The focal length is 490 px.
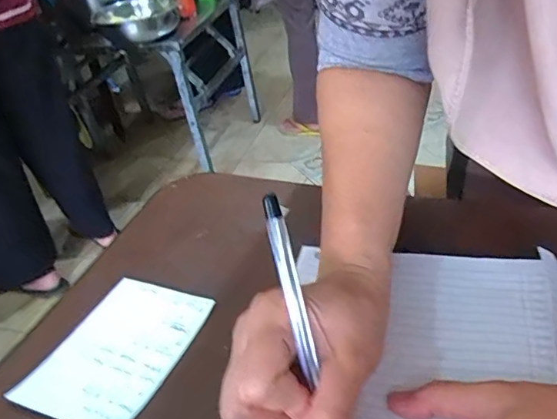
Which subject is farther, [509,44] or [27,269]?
[27,269]

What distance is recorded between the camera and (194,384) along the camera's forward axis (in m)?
0.30

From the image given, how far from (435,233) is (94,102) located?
2.10 meters

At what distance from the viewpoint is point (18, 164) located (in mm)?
1626

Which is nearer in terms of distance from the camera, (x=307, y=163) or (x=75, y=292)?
(x=75, y=292)

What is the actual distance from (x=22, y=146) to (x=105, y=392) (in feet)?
4.99

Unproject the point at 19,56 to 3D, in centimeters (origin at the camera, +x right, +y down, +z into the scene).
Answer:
(-69.4, -41.1, 143.2)

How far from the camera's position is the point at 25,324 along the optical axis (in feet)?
4.78

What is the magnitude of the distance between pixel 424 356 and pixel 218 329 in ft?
0.44

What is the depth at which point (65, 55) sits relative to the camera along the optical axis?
172.4 cm

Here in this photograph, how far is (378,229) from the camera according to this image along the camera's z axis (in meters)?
0.29

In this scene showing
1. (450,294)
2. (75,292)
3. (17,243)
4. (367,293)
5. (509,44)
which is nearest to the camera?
(509,44)

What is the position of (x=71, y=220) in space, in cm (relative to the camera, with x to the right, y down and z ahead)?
(-74.2, 4.3, 188.0)

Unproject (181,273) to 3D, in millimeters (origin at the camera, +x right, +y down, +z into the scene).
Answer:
(-71, 48, 376)

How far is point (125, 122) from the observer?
2.38 metres

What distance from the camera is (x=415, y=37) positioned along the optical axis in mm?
333

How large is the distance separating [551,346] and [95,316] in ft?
0.95

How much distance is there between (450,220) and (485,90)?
282 millimetres

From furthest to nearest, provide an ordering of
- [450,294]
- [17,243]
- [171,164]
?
[171,164]
[17,243]
[450,294]

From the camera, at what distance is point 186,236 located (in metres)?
0.40

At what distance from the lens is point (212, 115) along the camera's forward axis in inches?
84.73

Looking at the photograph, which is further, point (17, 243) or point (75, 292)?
point (17, 243)

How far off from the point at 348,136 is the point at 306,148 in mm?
1698
